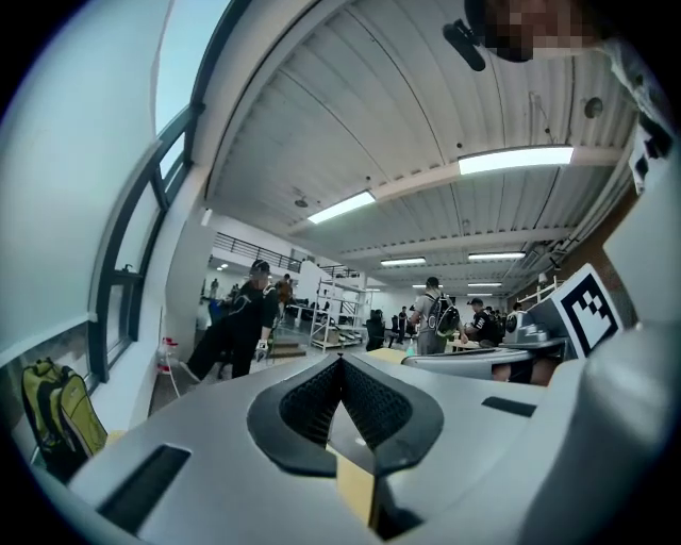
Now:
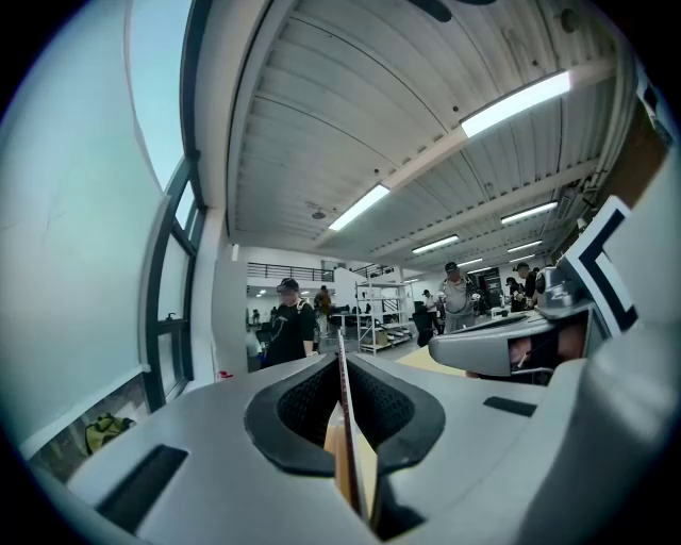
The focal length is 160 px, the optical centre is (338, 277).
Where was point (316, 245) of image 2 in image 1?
[290, 232]
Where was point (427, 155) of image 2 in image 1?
[419, 179]
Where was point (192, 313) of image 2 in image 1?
[149, 270]
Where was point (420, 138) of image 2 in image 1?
[418, 161]
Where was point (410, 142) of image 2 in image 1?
[407, 161]
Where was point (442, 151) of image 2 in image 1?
[433, 179]
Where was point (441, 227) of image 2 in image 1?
[412, 247]
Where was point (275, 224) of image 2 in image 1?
[255, 199]
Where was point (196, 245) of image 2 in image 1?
[170, 199]
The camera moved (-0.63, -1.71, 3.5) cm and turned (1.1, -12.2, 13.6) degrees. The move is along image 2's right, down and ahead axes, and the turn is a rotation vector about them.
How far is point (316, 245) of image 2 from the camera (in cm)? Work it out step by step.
In image 1: (290, 232)
Lens distortion: small
Without the rotation = (290, 232) rotated by (-1.1, 12.2, -13.6) degrees = (317, 245)
Disparity in x = 317 − 316 = 1 px, too small to triangulate
Depth ≈ 368.2 cm
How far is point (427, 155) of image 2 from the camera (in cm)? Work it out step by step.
In image 1: (419, 179)
Lens distortion: too large to triangulate
Depth ≈ 138.1 cm
